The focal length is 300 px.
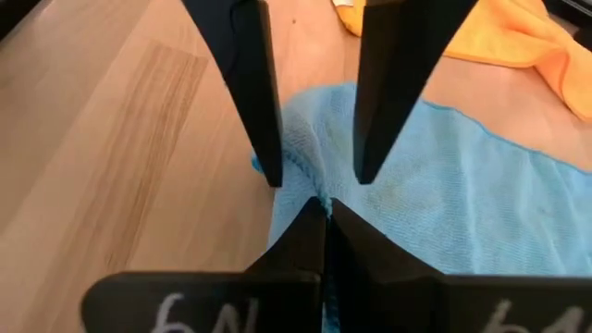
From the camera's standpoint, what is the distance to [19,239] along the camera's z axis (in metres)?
0.113

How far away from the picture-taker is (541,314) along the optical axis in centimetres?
3.6

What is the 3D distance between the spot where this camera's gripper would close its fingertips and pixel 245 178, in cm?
6.2

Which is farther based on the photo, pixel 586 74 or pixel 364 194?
pixel 586 74

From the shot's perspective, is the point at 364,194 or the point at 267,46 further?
the point at 364,194

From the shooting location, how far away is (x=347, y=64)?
235 millimetres

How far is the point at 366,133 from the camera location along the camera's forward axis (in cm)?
8.5

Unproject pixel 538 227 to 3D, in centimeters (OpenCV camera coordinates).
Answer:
(18.3, 4.5, 22.2)

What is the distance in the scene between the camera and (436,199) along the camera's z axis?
19.8 cm

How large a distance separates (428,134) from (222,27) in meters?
0.200

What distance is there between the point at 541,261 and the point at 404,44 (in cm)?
22.0

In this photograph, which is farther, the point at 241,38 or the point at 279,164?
the point at 279,164

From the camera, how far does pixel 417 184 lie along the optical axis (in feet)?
0.652

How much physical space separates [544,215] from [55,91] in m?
0.331

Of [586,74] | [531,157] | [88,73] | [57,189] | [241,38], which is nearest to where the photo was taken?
[241,38]

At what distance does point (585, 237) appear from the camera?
23.7 centimetres

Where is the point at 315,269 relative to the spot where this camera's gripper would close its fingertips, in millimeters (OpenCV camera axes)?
(-6, 2, -49)

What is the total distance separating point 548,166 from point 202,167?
29.8 cm

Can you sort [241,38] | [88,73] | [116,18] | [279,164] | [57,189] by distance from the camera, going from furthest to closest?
[116,18], [88,73], [57,189], [279,164], [241,38]

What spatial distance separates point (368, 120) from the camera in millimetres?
84

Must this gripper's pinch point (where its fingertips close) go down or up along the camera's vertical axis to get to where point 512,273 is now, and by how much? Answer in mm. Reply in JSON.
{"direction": "down", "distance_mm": 50}

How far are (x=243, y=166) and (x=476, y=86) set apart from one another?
25.6cm

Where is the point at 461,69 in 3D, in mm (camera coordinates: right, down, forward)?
(165, -97, 296)

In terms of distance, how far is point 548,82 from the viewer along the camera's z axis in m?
0.347

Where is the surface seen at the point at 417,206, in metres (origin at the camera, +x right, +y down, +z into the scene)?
(0.078, 0.025, 0.189)

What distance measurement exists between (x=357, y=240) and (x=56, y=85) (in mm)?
162

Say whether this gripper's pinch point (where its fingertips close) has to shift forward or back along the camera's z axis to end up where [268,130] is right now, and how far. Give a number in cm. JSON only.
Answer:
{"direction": "back", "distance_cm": 2.7}
